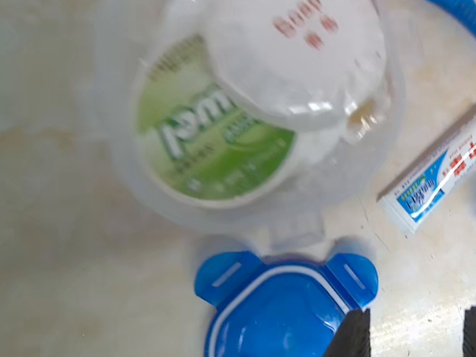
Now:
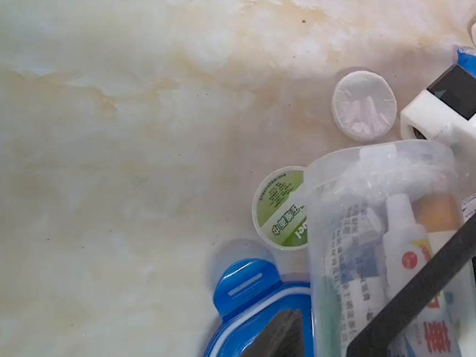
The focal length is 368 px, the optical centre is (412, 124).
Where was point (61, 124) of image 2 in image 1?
[32, 169]
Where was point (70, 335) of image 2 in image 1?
[94, 342]
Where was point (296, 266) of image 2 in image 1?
[277, 246]
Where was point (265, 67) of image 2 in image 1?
hidden
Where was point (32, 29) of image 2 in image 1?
out of view
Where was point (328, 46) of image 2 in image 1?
hidden
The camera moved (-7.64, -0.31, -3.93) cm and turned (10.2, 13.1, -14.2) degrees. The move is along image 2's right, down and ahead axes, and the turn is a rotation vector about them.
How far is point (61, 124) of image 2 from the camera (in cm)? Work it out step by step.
Same point in image 1: (32, 169)
Lens distortion: small
Without the rotation = (32, 169) rotated by (-10.2, -13.1, 14.2) degrees = (-220, 120)
Parallax in x = -220 - 61 = -281 px
Pixels from centre = -220 - 412 = -632 px
Depth = (focal length * move right - pixels from centre * move ahead) / parallax = (368 * (-7.64) - (-632) * (-3.93)) / (-281) = (-2811.52 - 2483.76) / (-281) = -5295.28 / (-281) = 18.8 cm
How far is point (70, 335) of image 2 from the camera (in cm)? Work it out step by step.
Same point in image 1: (94, 342)
Lens distortion: small, but non-square pixels can throw off triangulation
Estimated depth ~ 17.5 cm
